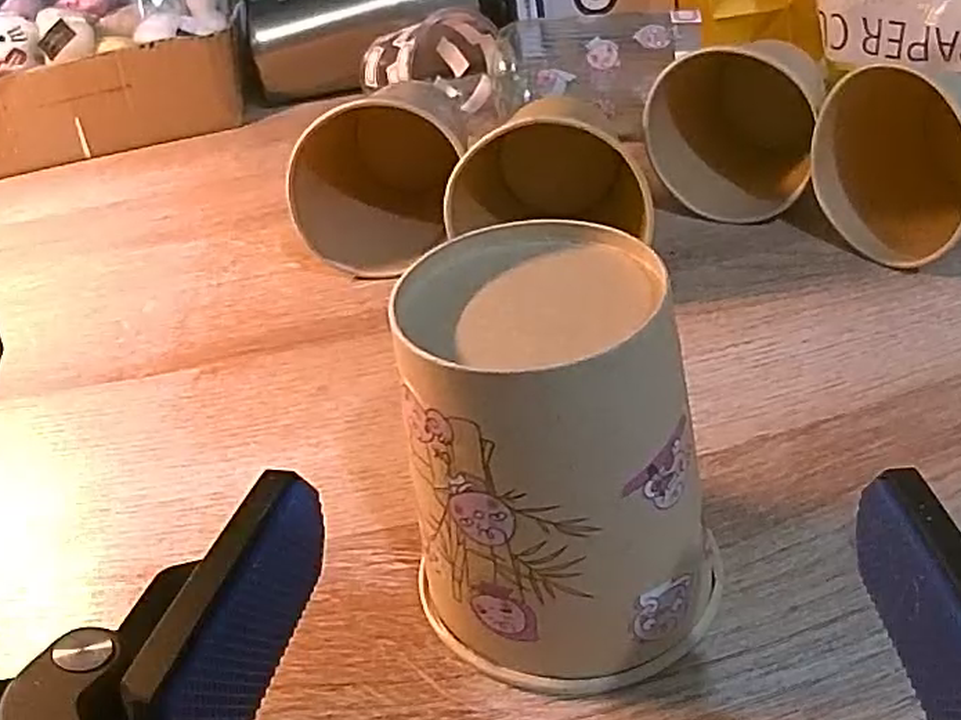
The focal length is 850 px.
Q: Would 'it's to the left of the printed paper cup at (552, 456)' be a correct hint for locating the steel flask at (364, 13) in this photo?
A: yes
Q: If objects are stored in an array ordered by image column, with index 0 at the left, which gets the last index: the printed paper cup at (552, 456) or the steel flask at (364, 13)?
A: the printed paper cup
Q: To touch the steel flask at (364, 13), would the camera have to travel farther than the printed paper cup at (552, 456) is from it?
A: yes
